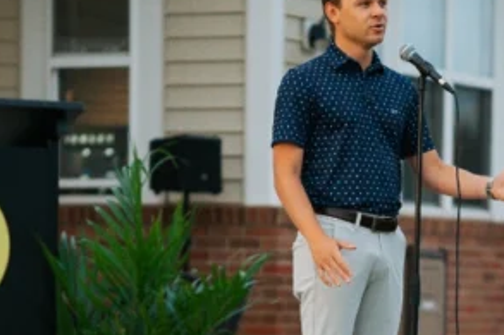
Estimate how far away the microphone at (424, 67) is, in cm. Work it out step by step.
Edge pixels: (401, 47), (453, 95)
True size across the view: about 22.9 cm
Apparent size = sqrt((453 - 401)^2 + (95 - 47)^2) = 71 px
Focal length: about 2260 px
Distance = focal length * true size / apparent size = 2260 * 22.9 / 71 = 728.9 cm
